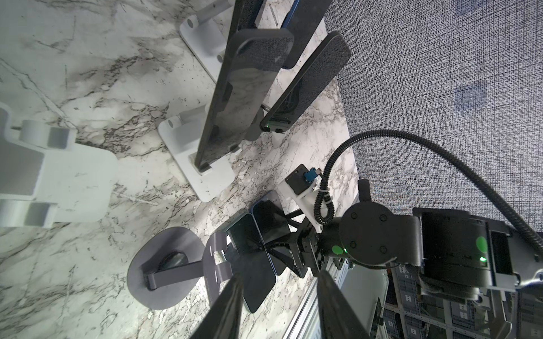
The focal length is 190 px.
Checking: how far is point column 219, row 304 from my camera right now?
approx. 6.7 centimetres
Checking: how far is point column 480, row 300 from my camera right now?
approx. 19.7 centimetres
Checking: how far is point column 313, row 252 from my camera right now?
approx. 26.8 centimetres
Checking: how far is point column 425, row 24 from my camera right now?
approx. 54.2 centimetres
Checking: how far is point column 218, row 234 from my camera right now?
approx. 23.2 centimetres
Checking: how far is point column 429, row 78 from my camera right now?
approx. 58.5 centimetres
